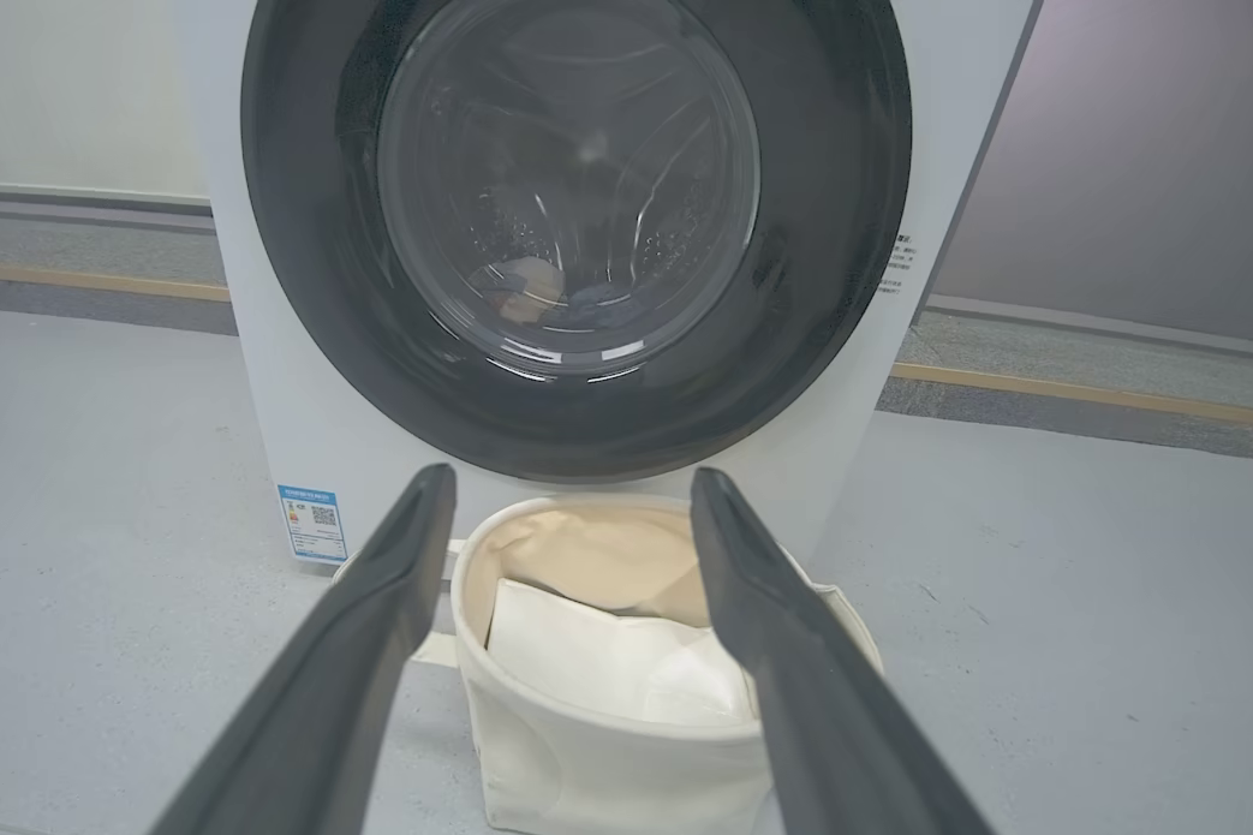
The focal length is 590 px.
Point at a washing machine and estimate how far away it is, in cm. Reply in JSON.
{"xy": [586, 208], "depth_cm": 50.0}
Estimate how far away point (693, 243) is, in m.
0.485
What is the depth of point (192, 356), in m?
1.199
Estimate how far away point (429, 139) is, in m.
0.466
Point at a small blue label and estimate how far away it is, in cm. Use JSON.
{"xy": [309, 506], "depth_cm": 66.6}
